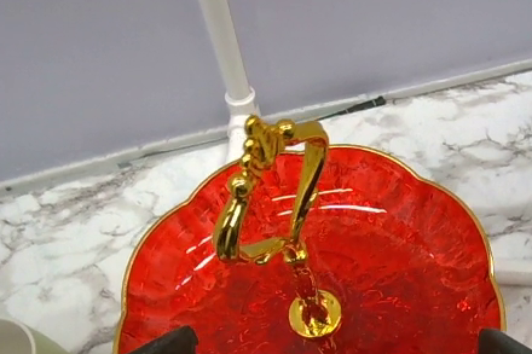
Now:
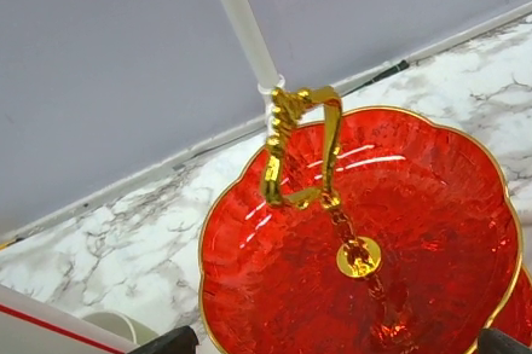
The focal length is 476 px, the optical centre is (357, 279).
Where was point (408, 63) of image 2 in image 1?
[384, 100]
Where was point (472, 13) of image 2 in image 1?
[454, 63]
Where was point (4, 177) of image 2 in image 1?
out of view
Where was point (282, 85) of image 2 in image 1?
[252, 100]
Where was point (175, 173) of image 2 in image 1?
[119, 171]
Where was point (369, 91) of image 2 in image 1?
[341, 121]
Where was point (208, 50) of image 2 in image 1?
[176, 47]
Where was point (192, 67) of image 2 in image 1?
[156, 62]
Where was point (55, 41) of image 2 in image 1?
out of view
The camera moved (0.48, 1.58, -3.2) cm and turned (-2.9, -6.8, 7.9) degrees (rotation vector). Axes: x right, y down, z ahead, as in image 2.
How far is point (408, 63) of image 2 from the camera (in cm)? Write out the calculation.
Match in image 1: (384, 100)
Lens distortion: small
Without the rotation = (384, 100) rotated by (2.9, 6.8, -7.9) degrees = (415, 64)
Parallax in x = 415 - 408 = 7 px, too small to triangulate
Depth: about 59.7 cm
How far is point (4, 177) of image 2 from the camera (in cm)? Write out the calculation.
Match in image 1: out of view, so can't triangulate
Depth: about 55.1 cm
